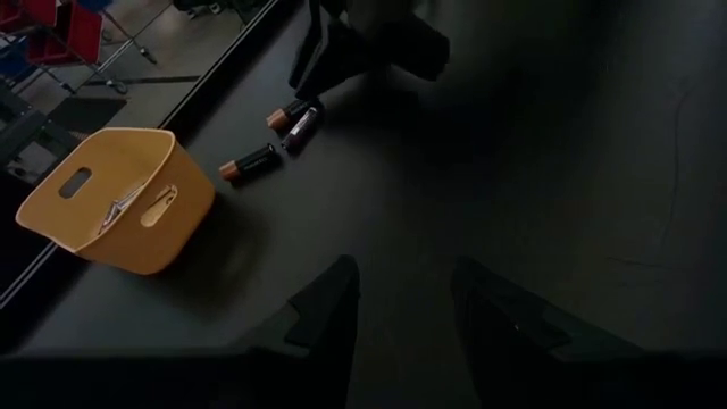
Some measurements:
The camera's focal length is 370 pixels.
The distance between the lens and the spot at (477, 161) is 21.9 centimetres.
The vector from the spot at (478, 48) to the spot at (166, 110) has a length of 283.7 centimetres.
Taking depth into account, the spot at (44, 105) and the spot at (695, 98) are 480.4 centimetres apart.
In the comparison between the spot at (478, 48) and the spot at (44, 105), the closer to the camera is the spot at (478, 48).
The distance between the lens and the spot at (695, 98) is 18.7 centimetres.
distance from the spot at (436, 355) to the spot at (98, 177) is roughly 34.7 centimetres
